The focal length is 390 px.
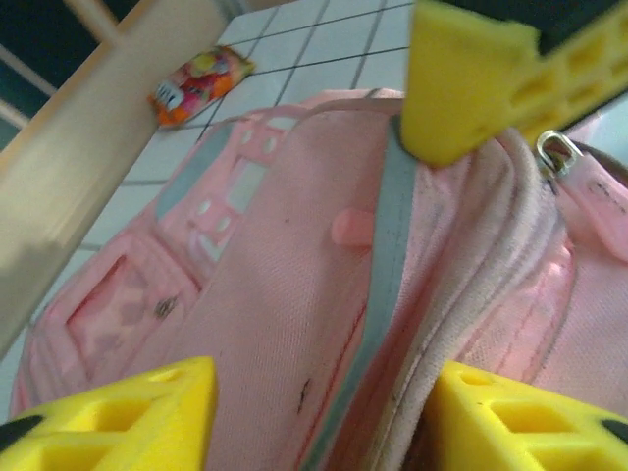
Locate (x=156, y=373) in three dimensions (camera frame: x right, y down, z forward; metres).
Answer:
(-0.033, 0.029, 0.082)

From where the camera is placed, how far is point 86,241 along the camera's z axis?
0.470 meters

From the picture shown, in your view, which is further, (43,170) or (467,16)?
(43,170)

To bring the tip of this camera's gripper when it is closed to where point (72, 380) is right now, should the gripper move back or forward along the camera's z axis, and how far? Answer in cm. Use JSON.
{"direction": "forward", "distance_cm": 15.3}

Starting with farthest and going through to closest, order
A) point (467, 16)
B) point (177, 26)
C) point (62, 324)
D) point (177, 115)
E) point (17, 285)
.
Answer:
point (177, 26) → point (177, 115) → point (17, 285) → point (62, 324) → point (467, 16)

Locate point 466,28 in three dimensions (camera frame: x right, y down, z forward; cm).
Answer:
(3.5, -4.7, 8.6)

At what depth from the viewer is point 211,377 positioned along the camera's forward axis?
0.092 m

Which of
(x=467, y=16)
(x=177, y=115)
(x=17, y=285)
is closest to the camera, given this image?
(x=467, y=16)

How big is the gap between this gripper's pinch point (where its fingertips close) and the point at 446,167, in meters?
0.065

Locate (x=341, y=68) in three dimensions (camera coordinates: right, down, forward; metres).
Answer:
(0.037, -0.209, 0.478)

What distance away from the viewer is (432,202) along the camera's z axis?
103mm

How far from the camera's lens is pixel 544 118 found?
0.105 metres

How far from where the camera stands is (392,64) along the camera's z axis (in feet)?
1.460

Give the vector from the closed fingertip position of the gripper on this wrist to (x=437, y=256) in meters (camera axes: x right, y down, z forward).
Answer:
(0.031, -0.029, 0.006)

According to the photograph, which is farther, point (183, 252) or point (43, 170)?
point (43, 170)

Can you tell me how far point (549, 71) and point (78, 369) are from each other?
0.291m

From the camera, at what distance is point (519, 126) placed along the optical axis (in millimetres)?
102

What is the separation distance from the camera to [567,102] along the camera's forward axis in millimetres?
102

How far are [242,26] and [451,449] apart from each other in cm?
72.9

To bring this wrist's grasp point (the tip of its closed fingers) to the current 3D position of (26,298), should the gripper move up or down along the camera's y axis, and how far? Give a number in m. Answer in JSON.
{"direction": "down", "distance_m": 0.037}

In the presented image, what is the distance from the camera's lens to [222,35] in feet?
2.221

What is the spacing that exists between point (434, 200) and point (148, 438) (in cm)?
8.3

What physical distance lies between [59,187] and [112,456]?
1.720 ft

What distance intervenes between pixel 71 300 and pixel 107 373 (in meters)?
0.088

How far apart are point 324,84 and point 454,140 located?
1.335 feet

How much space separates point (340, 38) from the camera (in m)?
0.520

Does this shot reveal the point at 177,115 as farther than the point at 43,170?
Yes
